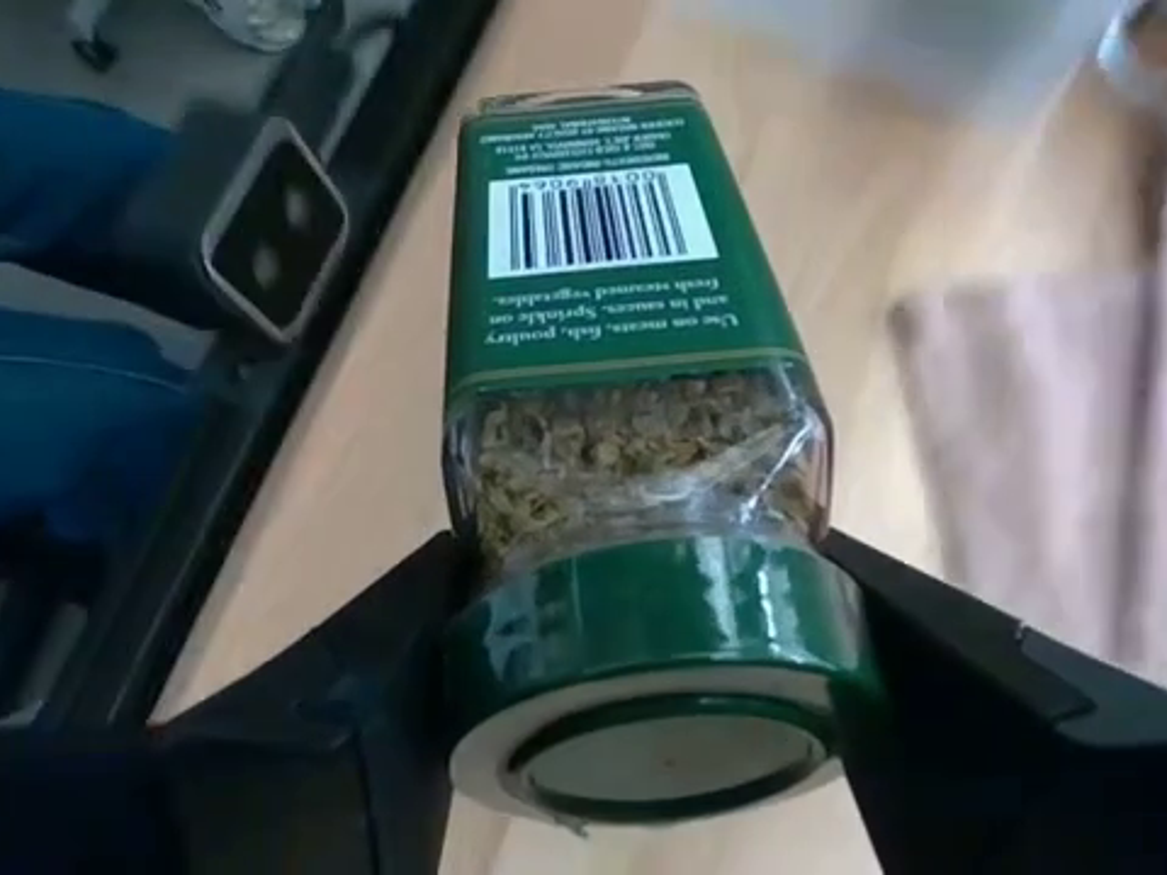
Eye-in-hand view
For the green-lidded spice jar, is its width over 0.81 inches? yes
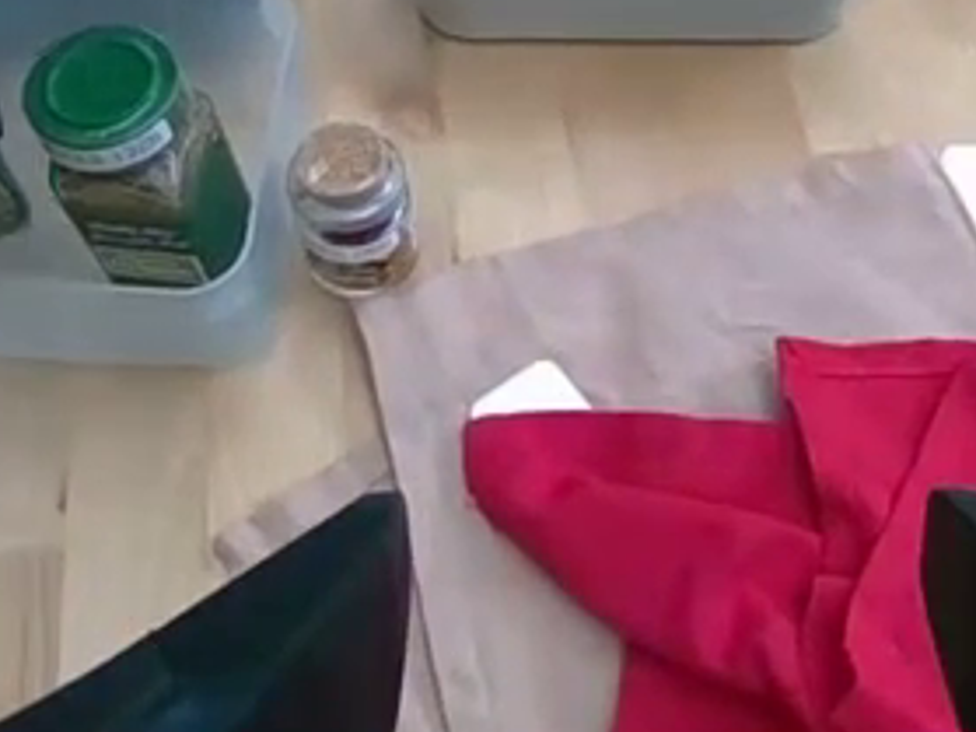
For the green-lidded jar at (148,180), is its width over 4 inches? no
